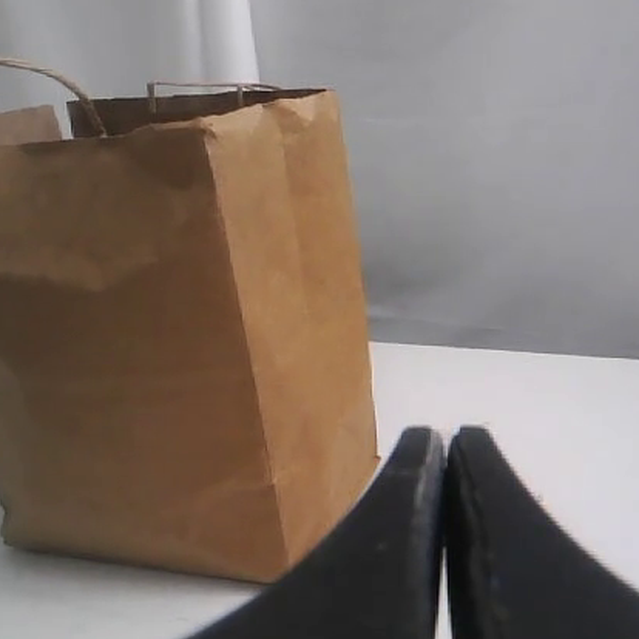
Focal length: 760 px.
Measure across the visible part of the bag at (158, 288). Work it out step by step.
Actual size: about 30.7 cm
Endpoints: (158, 99), (158, 565)
Size in pixels = 565 - 99 = 466 px
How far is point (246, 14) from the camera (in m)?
0.814
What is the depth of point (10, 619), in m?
0.446
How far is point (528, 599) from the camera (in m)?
0.068
